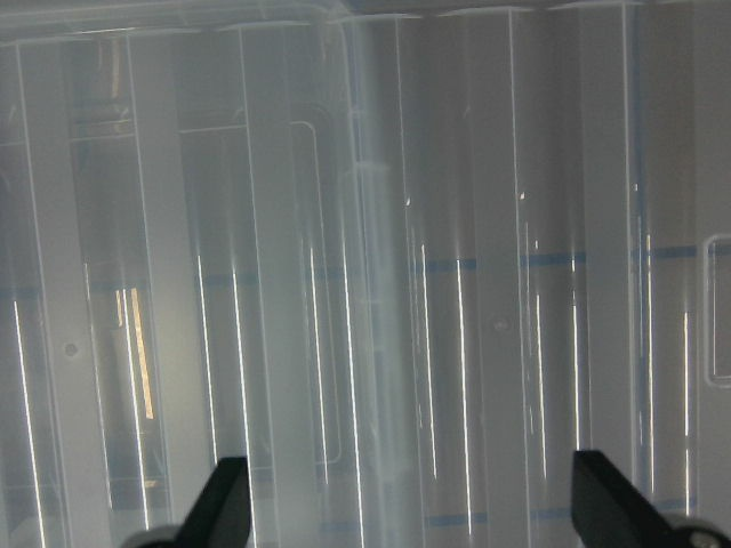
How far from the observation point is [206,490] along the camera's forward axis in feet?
0.416

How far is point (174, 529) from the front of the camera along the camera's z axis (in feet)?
1.124

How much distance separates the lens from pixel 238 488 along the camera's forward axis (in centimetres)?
13.4

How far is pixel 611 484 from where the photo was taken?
4.99 inches
